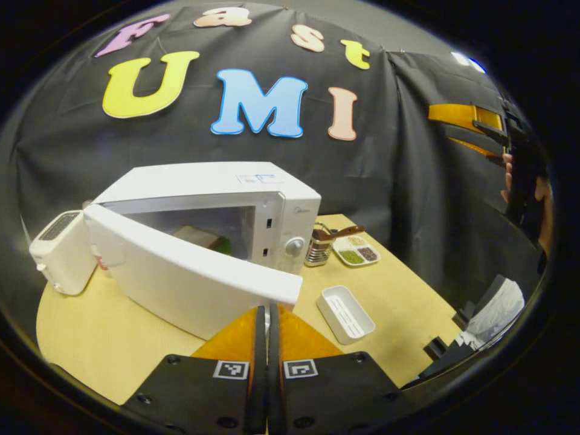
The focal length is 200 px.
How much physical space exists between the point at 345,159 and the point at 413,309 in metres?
0.765

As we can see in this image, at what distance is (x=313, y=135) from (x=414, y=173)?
0.568 meters

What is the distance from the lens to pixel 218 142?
1.959 ft

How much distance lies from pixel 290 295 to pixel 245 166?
0.453 meters

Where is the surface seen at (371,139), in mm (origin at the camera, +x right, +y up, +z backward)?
(438, 461, -877)

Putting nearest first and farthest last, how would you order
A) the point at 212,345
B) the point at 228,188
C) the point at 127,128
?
the point at 212,345 < the point at 228,188 < the point at 127,128

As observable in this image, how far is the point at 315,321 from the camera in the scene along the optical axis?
38.7 cm

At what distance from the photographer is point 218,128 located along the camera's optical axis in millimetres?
575

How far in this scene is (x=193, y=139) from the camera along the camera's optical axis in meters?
0.549

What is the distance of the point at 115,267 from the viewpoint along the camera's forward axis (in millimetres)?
196

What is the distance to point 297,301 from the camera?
0.440 metres

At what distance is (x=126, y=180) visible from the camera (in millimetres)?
311

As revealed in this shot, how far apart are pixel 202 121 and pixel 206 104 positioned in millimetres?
76

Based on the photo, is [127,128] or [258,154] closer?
[127,128]

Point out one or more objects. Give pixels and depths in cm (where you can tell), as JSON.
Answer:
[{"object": "white toaster", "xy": [60, 251]}, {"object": "wooden table", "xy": [121, 338]}, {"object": "metal utensil holder", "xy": [321, 248], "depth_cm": 53.8}, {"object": "white rectangular tray", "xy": [344, 305], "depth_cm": 43.0}, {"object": "white microwave oven", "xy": [218, 187], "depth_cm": 32.6}]

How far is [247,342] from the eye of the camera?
0.275 feet

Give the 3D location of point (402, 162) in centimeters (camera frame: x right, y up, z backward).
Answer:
(62.0, 33.5, -88.1)

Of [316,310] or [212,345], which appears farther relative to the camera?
[316,310]
